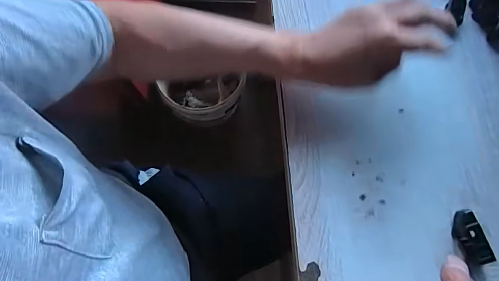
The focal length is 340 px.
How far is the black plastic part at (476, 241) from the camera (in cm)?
34.0
